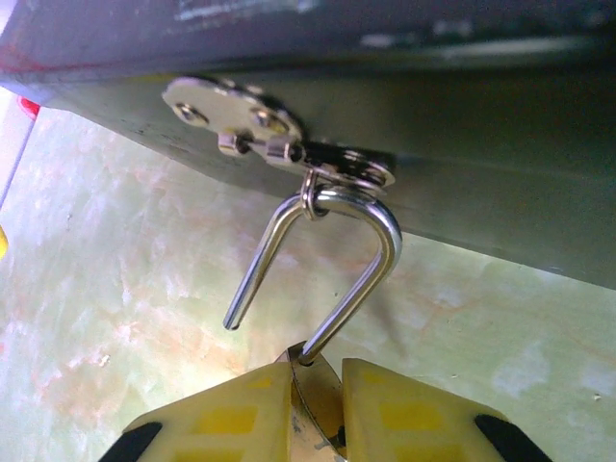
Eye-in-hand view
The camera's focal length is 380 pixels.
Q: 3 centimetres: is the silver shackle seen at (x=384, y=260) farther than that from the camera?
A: yes
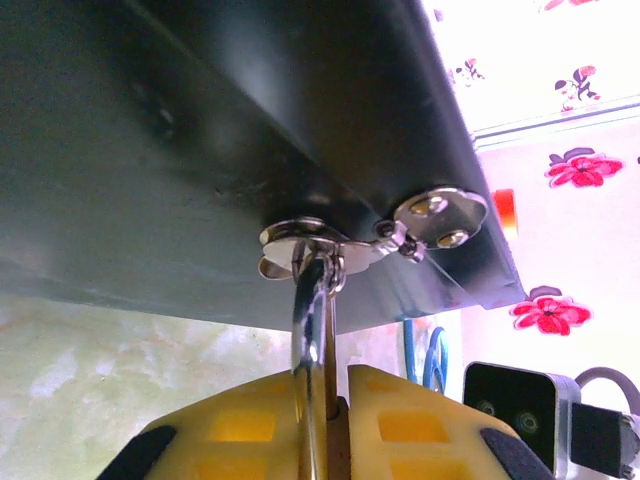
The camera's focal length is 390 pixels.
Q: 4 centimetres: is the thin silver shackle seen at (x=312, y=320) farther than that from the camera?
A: yes
